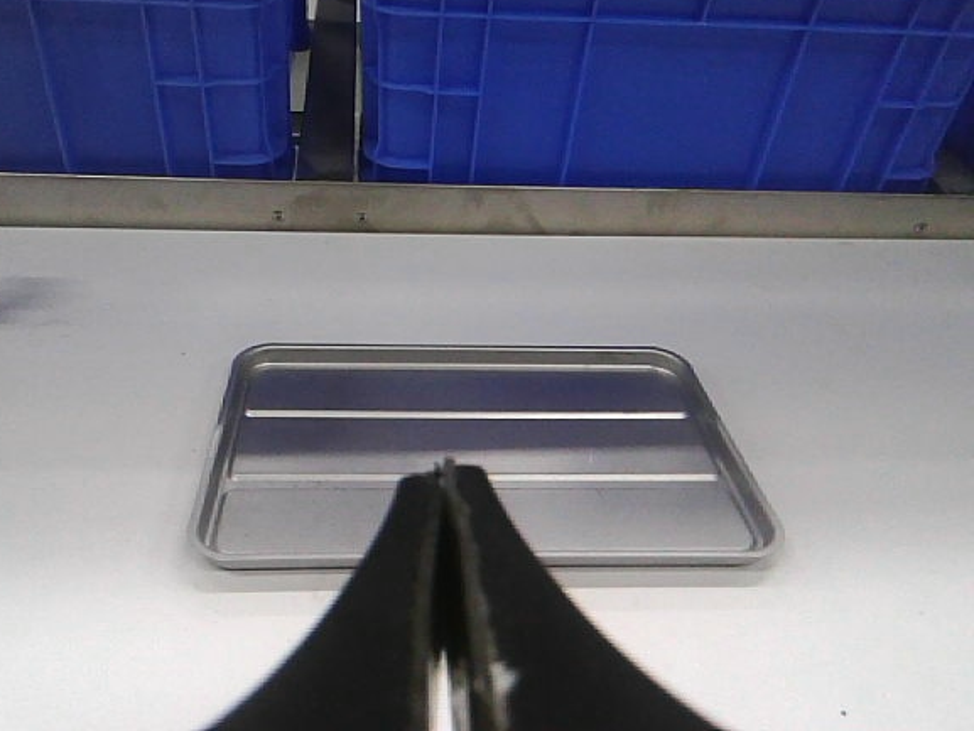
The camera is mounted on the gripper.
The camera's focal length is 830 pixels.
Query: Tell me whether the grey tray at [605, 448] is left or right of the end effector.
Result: right
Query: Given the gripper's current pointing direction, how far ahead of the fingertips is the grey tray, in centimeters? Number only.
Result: 24.3
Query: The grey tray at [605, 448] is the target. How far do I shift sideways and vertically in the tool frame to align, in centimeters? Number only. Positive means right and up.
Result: 7.7, -12.7
